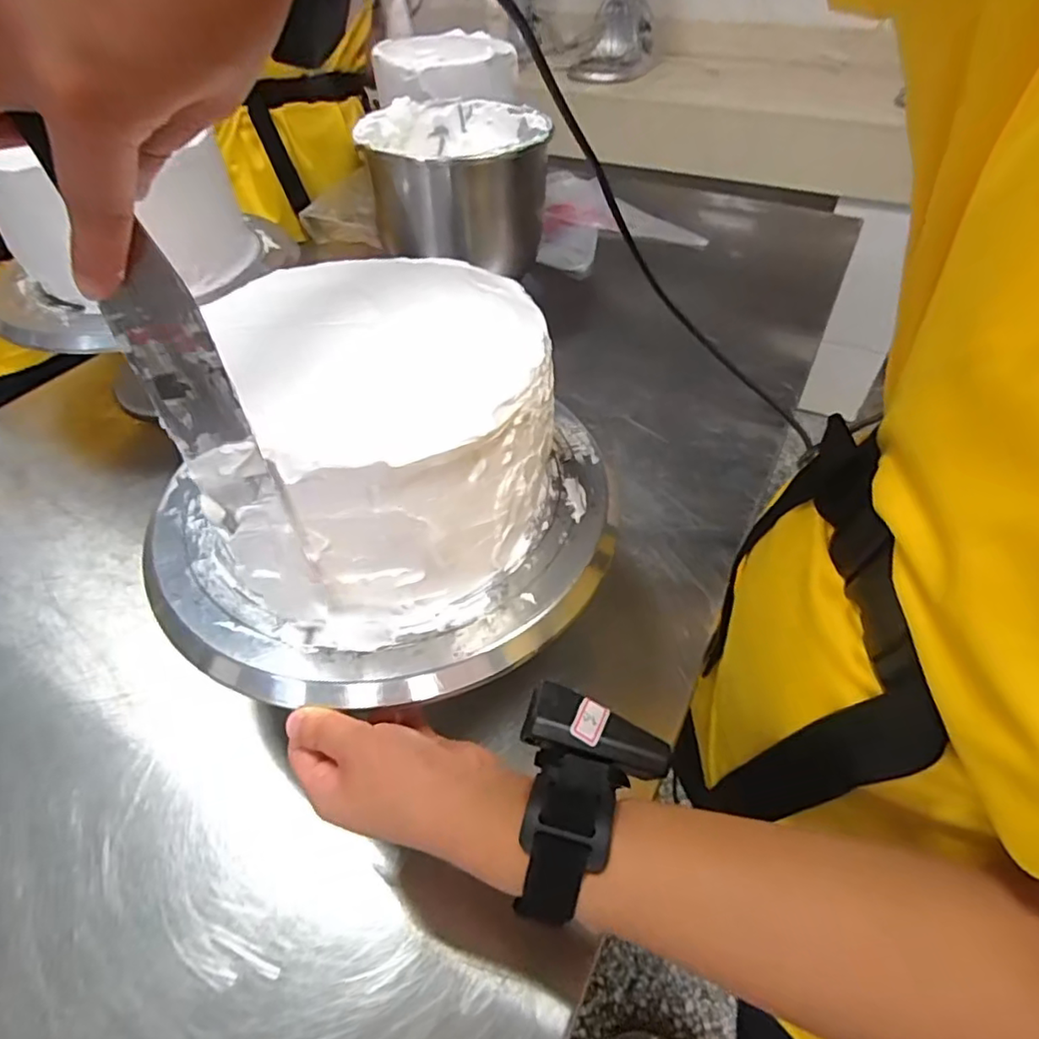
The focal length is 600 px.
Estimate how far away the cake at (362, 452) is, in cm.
34.1
